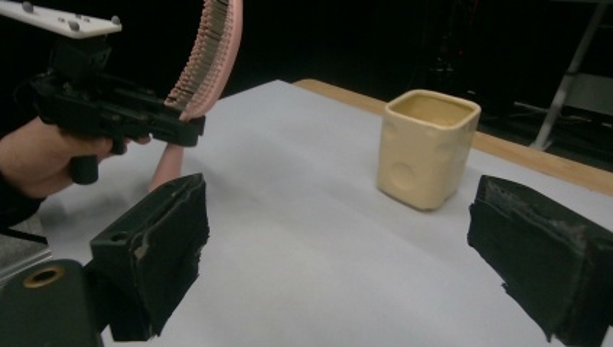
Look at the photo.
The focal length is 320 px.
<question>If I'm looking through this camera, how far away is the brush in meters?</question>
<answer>0.26 m</answer>
